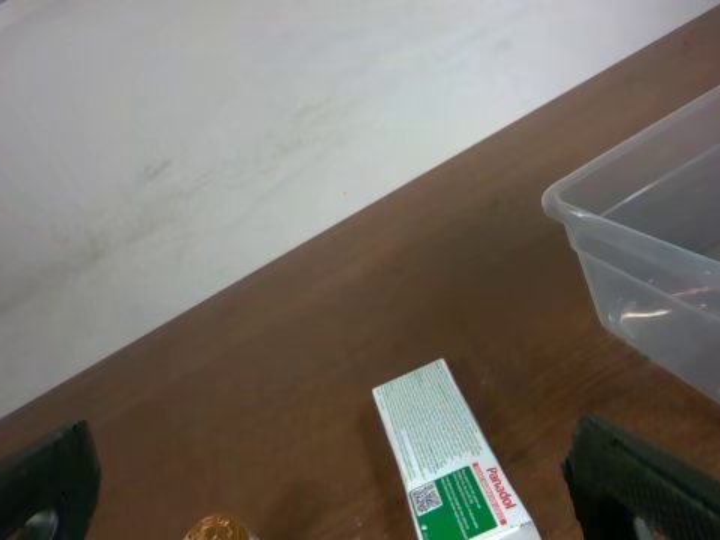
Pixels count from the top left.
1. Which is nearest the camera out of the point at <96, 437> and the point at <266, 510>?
The point at <266, 510>
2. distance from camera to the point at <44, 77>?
0.488 metres
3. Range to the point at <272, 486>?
0.328 metres
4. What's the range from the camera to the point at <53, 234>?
0.548 metres
